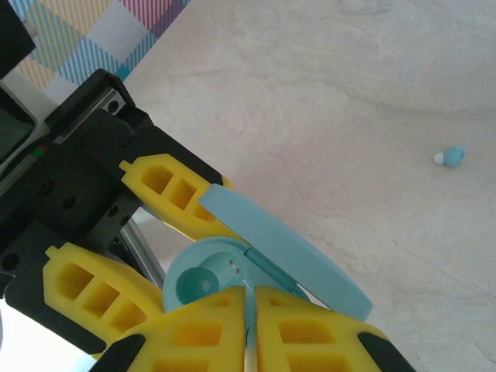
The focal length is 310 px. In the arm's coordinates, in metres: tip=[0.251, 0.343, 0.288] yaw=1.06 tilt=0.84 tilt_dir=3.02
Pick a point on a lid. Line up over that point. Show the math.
Lid: pixel (274, 242)
Going straight down, the gripper lands at: (345, 285)
Offset right in the picture ≈ 0.014 m (as if seen from straight overhead; perspective puts the point's pixel left of the landing spot)
Offset up in the picture ≈ 0.016 m
Picture right, in the arm's axes = (cos(yaw), sin(yaw)) = (cos(1.06), sin(1.06)) = (0.489, 0.872)
Picture up, in the arm's axes = (-sin(yaw), cos(yaw)) = (-0.872, 0.489)
Move = offset right * picture right + offset up * picture up = 0.014 * (0.489, 0.872) + 0.016 * (-0.872, 0.489) = (-0.007, 0.020) m
New position = tip + move = (0.251, 0.343) + (-0.007, 0.020) = (0.244, 0.363) m
Length of the move = sqrt((-0.007)^2 + 0.020^2) = 0.021 m
Lined up to begin with (within 0.02 m)? 0.021 >= 0.02, so no
